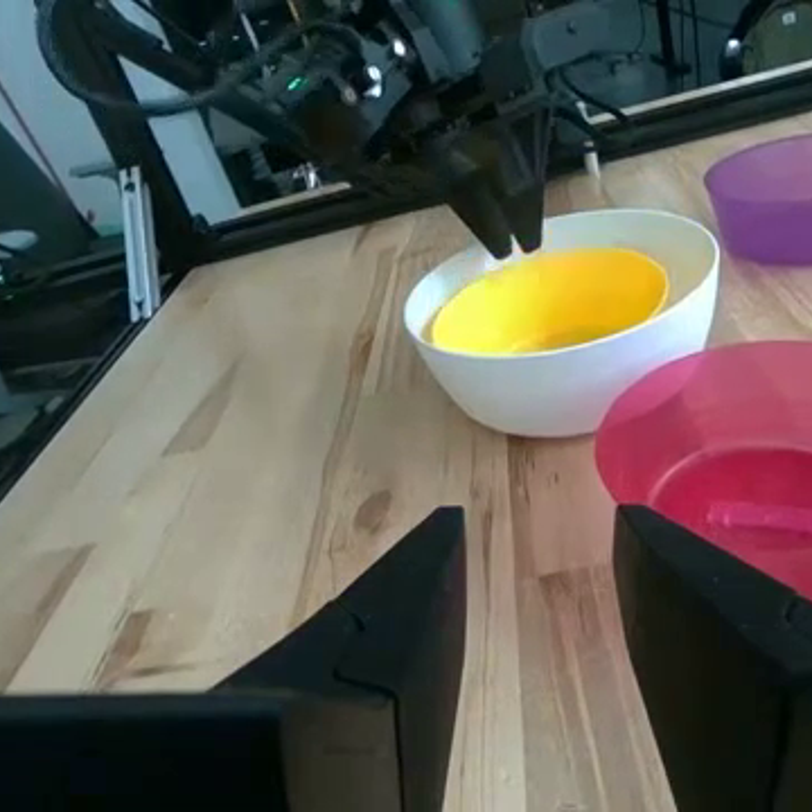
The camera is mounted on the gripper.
> For the tool to point directly at the purple bowl located at (x=779, y=177), does it move up or down in the camera picture? Answer in JSON.
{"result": "up"}
> What is the current distance between the fingertips and the white bowl located at (x=535, y=393)? (in millimeters) Answer in JSON.
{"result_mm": 217}
> How far must the end effector move forward until its tips are level with the purple bowl located at (x=779, y=177)? (in millimeters) Answer in JSON.
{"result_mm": 390}
> The purple bowl located at (x=779, y=177) sits on which side of the fingers, left or right? Answer in JSON.
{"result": "right"}
